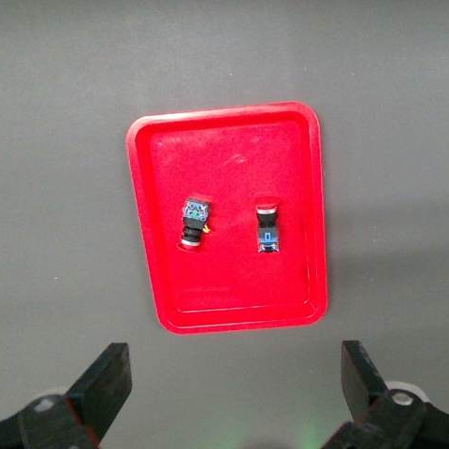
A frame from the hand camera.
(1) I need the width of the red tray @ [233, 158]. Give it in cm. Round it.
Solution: 27 cm
